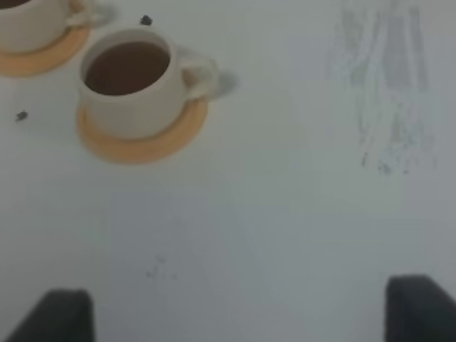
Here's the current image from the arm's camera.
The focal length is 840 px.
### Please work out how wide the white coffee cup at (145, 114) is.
About 2.4 inches.

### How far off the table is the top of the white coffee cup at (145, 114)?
About 1.5 inches.

